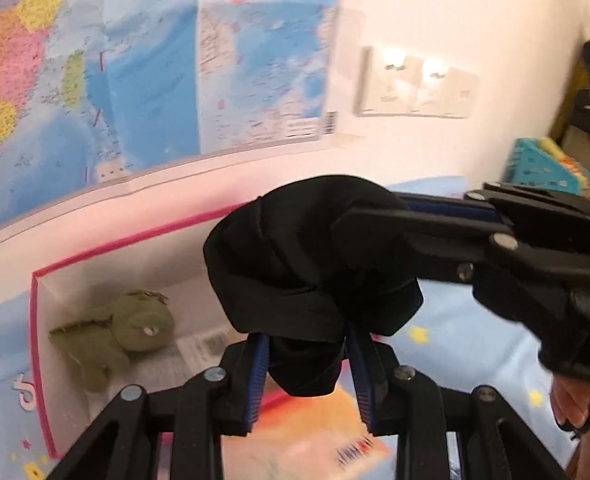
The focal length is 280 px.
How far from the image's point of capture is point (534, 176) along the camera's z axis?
0.534m

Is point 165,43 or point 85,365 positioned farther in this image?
point 85,365

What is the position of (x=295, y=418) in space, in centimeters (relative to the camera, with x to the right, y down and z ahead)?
(-0.1, 13.4, 18.2)

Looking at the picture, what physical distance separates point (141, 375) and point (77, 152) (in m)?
0.210

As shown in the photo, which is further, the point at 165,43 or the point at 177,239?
the point at 177,239

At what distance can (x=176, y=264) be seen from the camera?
0.280 m

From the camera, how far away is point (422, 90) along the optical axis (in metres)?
0.309

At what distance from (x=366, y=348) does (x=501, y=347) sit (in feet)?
1.082

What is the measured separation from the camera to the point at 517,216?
0.258 ft

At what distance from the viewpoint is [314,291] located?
0.096 metres

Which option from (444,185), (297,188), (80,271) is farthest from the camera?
(444,185)

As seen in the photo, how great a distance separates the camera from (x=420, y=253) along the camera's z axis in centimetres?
6.5

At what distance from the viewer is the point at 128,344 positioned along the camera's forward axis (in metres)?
0.209

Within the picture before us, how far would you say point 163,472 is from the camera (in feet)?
0.556

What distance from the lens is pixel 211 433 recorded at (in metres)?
0.053

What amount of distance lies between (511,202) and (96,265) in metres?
0.308

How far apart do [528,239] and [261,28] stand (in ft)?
0.802

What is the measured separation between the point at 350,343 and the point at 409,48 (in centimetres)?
33.5

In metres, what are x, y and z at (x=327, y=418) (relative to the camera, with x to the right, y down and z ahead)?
(0.023, 0.135, 0.183)

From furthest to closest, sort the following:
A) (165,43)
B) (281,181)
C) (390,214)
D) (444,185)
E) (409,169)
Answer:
1. (444,185)
2. (409,169)
3. (281,181)
4. (165,43)
5. (390,214)

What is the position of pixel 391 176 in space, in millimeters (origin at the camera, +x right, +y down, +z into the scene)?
(146, -98, 405)

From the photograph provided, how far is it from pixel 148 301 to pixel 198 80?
199 mm

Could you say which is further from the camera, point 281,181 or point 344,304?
point 281,181
